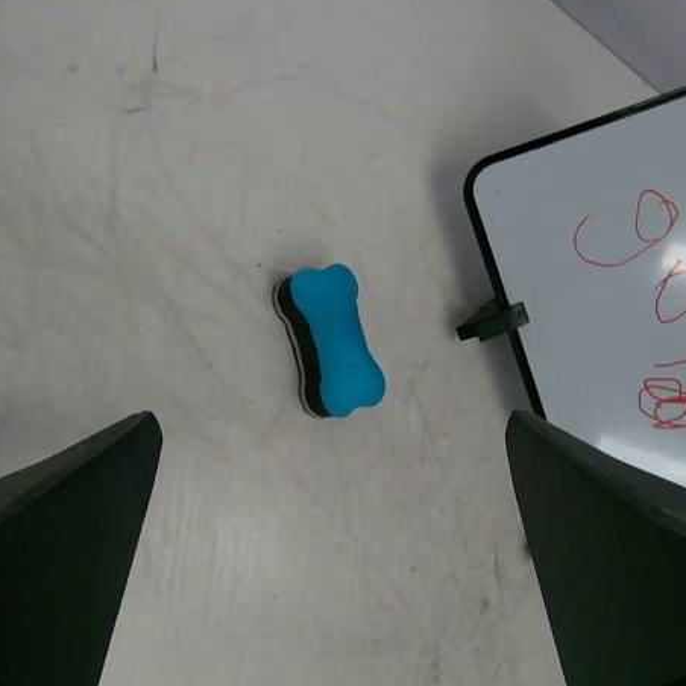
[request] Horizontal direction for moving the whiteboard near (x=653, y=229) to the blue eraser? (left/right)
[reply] left
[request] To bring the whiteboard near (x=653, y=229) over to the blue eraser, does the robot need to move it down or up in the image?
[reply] down
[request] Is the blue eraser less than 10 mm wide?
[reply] nope
